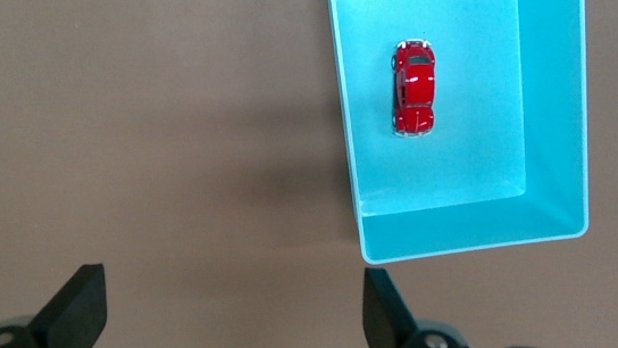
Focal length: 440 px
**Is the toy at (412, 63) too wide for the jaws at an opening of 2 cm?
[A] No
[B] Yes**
B

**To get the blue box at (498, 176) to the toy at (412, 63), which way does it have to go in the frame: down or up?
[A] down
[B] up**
B

